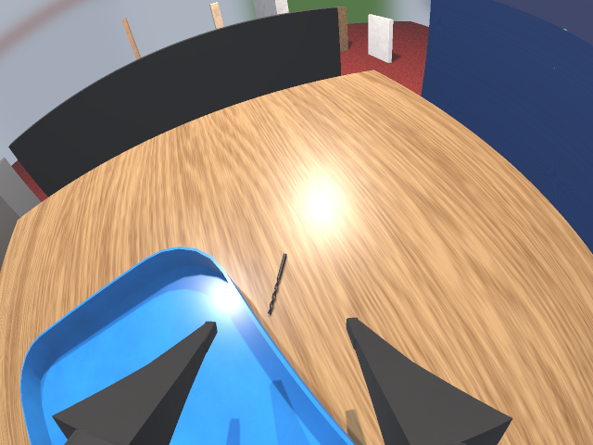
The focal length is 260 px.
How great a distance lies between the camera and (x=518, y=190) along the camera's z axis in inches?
9.57

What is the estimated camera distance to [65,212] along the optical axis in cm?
32.4

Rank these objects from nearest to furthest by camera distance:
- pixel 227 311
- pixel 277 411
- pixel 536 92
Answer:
pixel 277 411
pixel 227 311
pixel 536 92

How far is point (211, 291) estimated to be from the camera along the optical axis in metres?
0.215

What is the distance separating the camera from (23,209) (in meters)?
0.891

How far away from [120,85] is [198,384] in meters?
0.581

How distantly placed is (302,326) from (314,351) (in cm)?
2.2

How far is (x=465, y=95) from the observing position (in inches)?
17.73

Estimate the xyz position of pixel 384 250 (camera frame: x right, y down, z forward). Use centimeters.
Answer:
(7.8, 2.5, 22.3)

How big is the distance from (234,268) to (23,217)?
21.44 inches

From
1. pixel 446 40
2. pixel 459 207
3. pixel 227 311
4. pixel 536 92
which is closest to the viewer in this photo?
pixel 227 311

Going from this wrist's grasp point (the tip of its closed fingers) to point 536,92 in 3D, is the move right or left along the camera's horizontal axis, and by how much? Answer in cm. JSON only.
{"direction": "right", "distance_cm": 42.6}

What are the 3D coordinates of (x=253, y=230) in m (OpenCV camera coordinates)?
(-0.042, 0.008, 0.254)

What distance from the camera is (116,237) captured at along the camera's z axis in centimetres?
27.2

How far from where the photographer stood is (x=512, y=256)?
0.196 meters

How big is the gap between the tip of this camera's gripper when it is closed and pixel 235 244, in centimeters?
12.5

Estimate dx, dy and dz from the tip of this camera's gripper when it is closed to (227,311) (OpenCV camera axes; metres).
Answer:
(-0.047, 0.015, 0.065)

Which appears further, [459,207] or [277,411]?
[459,207]

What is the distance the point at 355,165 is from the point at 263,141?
5.15 inches

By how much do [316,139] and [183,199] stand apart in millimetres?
183

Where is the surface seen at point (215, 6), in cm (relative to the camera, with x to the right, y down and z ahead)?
(-60.1, -160.3, 143.2)

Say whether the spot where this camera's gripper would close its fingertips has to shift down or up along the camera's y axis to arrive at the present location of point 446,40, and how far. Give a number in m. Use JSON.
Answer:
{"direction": "up", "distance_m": 0.455}

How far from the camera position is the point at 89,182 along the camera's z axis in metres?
0.362

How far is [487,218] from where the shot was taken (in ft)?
0.744

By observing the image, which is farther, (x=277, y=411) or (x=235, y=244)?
(x=235, y=244)

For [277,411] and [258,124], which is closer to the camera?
[277,411]

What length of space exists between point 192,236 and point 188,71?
430 mm
